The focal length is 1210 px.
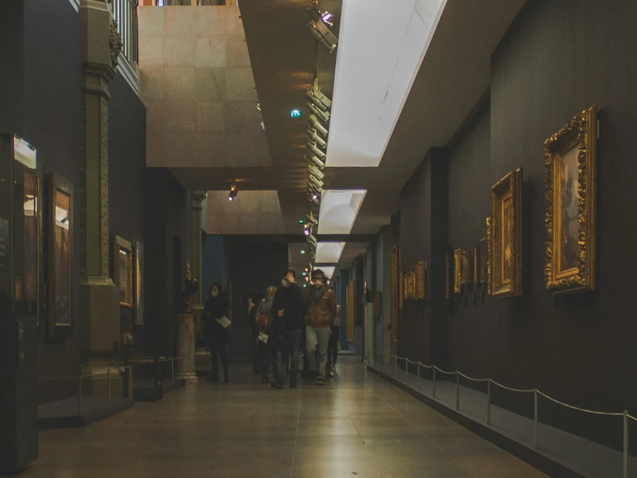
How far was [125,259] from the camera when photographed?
2358 cm

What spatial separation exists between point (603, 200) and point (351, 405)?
29.0 feet

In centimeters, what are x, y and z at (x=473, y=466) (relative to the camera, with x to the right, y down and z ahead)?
(129, 192, 1052)

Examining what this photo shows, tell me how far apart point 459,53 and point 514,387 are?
474cm

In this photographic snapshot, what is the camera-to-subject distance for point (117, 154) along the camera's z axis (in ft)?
75.6

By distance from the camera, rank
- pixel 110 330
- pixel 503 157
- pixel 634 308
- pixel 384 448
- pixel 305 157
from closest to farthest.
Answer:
pixel 634 308, pixel 384 448, pixel 503 157, pixel 110 330, pixel 305 157

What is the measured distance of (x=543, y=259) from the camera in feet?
45.6

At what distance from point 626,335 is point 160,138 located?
17.8m

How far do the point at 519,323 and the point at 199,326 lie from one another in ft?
79.8

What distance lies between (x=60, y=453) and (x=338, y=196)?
32060 millimetres

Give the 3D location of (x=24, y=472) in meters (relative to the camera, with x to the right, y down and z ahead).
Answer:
(-2.40, 1.90, 9.83)

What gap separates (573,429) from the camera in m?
12.2

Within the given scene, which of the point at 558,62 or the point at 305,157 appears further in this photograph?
the point at 305,157

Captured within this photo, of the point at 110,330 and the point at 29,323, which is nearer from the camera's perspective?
the point at 29,323

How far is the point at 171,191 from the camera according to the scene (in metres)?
29.0

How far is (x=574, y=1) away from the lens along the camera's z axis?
11815 millimetres

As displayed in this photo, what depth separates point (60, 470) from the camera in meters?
10.1

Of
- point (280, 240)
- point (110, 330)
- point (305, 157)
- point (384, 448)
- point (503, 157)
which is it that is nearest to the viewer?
point (384, 448)

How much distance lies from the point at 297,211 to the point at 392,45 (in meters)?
16.3

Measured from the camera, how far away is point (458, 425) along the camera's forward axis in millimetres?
14856

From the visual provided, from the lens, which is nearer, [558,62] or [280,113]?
[558,62]

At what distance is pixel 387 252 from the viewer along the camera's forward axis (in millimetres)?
42795

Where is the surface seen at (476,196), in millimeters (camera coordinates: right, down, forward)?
(2821, -783, 21965)
